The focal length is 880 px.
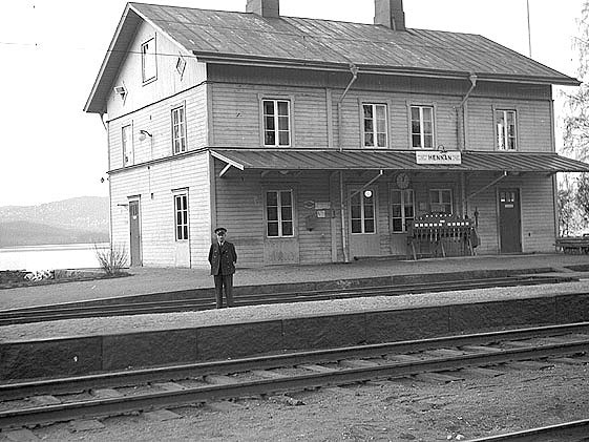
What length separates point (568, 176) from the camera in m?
52.3

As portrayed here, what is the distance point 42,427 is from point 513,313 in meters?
8.70

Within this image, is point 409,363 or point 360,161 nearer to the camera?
point 409,363

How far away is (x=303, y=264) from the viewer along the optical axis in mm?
27271

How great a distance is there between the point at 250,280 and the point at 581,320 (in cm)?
927

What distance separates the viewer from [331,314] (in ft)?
39.8

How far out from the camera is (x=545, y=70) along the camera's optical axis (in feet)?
106

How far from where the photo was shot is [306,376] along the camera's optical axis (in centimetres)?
931

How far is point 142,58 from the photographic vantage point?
30.2m

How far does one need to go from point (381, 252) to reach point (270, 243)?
4.23 meters

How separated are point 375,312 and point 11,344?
5078 millimetres

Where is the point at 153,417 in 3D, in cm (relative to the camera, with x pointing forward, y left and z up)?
(796, 128, -179)

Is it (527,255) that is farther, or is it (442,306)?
(527,255)

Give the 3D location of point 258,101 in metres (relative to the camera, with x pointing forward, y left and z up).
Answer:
(26.49, 1.08, 3.62)

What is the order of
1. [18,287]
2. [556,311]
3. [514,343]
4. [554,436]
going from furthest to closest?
[18,287] > [556,311] > [514,343] > [554,436]

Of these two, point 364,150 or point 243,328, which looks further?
point 364,150

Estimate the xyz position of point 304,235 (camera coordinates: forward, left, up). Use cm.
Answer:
(2740, -33, -46)

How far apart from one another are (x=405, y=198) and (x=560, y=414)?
71.4 feet

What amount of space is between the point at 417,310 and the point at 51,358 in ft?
17.6

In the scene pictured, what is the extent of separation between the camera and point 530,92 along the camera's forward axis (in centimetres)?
3183

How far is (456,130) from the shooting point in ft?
99.4

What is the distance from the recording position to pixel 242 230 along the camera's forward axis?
26.1 metres

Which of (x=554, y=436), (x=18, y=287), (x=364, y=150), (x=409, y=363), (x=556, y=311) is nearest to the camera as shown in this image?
(x=554, y=436)
